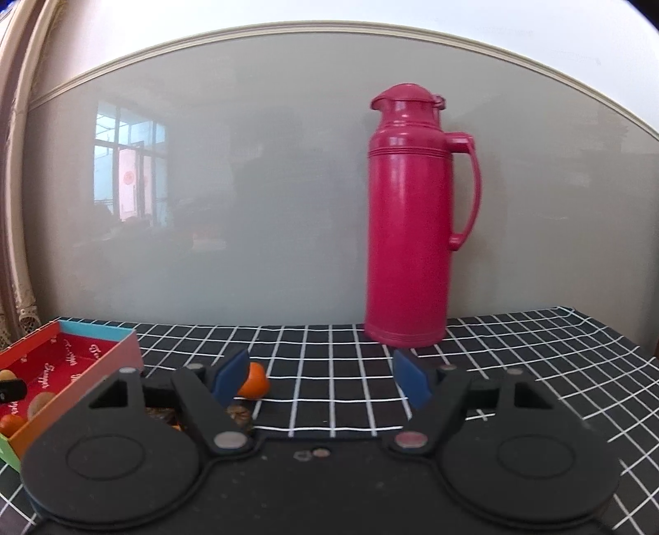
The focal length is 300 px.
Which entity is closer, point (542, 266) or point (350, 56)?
point (350, 56)

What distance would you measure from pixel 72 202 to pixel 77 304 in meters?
0.238

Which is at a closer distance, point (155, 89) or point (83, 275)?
point (155, 89)

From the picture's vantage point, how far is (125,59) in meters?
0.424

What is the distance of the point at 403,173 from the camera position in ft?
1.293

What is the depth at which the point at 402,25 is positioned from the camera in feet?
1.386

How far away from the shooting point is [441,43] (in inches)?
17.00

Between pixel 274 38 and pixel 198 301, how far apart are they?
526mm

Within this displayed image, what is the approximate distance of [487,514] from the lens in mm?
34

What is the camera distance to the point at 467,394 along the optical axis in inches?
3.10

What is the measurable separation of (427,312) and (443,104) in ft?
1.023

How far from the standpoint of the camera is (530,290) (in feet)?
1.802

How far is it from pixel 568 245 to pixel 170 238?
846mm

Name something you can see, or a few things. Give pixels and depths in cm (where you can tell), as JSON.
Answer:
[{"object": "tall pink thermos", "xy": [412, 218], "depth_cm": 40.5}, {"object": "red box", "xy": [78, 362], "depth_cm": 34.1}, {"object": "orange", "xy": [255, 383]}]

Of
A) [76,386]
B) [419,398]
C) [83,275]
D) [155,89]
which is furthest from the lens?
[83,275]

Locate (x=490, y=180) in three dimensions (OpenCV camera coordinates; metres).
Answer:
(0.321, -0.189, 0.501)

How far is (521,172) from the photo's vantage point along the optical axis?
1.625ft

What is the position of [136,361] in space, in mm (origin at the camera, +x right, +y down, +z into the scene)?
(-244, 108, 339)
